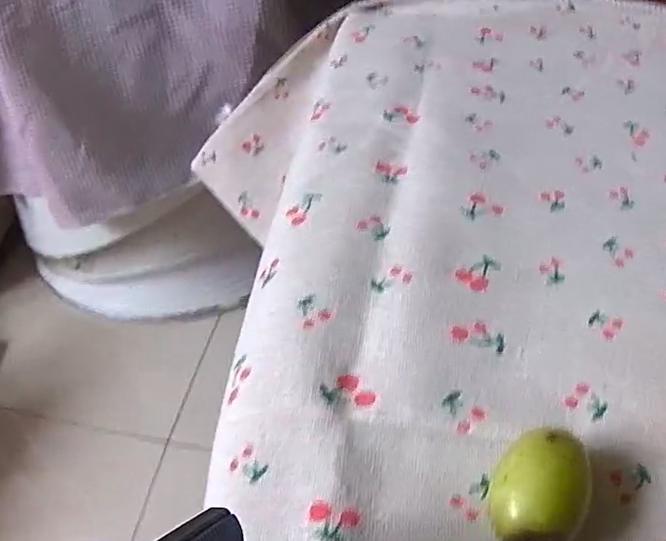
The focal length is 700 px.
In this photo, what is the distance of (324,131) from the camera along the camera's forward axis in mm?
311

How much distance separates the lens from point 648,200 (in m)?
0.267

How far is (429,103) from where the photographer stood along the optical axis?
32.2 centimetres

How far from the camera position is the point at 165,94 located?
0.536m

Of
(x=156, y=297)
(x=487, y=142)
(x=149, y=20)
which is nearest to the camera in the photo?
(x=487, y=142)

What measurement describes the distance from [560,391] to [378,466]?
62 mm

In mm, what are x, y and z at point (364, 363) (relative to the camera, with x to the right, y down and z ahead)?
(10, 29, 216)

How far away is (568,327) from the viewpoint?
0.222 metres

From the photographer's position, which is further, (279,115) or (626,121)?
(279,115)

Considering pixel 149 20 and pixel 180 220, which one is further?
pixel 180 220

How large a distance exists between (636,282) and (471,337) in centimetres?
6.8

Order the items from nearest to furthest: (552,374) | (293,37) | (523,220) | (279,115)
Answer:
(552,374)
(523,220)
(279,115)
(293,37)

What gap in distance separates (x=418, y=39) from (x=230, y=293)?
37.2 centimetres

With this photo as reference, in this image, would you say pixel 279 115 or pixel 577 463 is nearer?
pixel 577 463

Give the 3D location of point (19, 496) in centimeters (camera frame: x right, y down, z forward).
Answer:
(-28.9, 18.9, 55.4)

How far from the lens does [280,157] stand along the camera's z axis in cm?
43.3

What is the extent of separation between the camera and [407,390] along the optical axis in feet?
0.680

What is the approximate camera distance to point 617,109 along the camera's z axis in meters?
0.317

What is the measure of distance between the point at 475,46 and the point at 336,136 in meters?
0.114

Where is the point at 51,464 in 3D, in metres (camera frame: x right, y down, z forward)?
(-0.261, 0.165, 0.577)

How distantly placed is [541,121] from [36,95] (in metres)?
0.382

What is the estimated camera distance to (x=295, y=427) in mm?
200

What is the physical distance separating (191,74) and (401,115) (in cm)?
27.4
